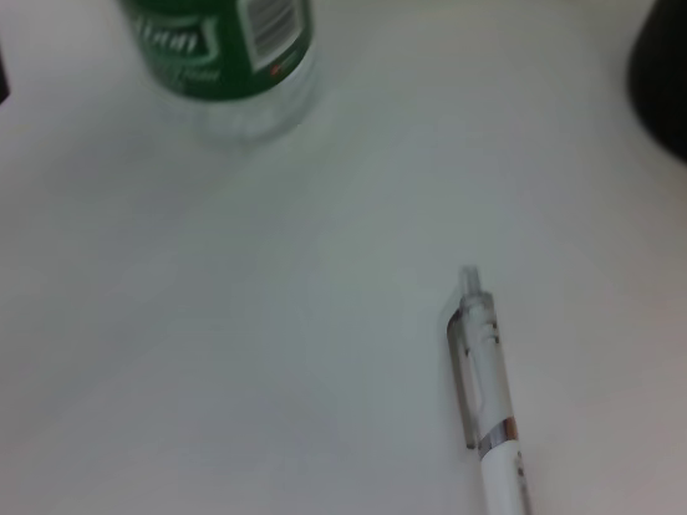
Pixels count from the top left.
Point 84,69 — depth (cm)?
28.3 cm from the camera.
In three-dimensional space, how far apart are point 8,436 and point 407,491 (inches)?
Just about 4.9 in.
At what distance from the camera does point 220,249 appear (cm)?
Its depth is about 25.5 cm.
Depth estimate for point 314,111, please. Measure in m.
Depth: 0.272 m.
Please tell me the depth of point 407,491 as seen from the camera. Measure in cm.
About 22.3 cm.
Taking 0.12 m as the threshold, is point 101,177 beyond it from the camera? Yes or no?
yes
